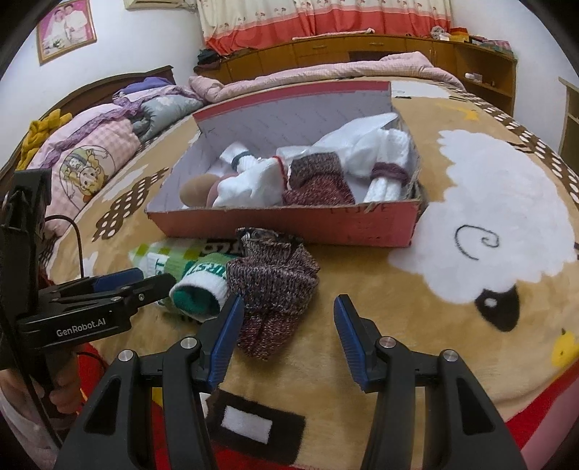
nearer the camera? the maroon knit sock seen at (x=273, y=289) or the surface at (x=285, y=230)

The maroon knit sock seen at (x=273, y=289) is in front.

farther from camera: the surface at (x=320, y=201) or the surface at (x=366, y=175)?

The more distant is the surface at (x=366, y=175).

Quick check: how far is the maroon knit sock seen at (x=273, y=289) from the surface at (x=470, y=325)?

Around 14.0 cm, point to point.

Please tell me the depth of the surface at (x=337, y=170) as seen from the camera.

17.9 cm or so.

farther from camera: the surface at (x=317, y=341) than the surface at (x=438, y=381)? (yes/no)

Yes

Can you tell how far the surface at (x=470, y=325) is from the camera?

Estimated at 10.9 cm.

